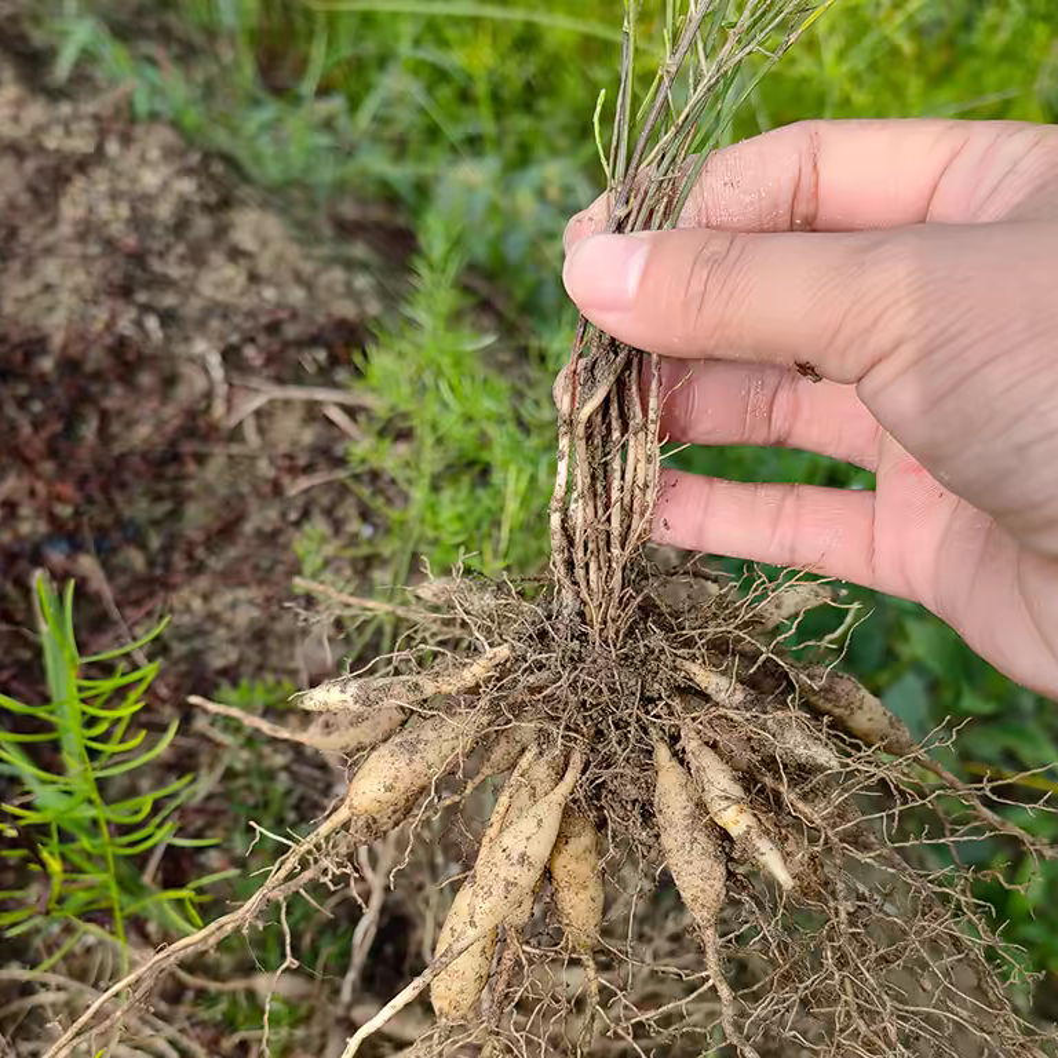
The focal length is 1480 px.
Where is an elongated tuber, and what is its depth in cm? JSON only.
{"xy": [732, 806], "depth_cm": 28.0}
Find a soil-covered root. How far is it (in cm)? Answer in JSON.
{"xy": [493, 890], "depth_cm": 28.1}
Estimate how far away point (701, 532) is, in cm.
32.4
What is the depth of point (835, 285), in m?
0.247
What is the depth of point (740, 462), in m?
0.384
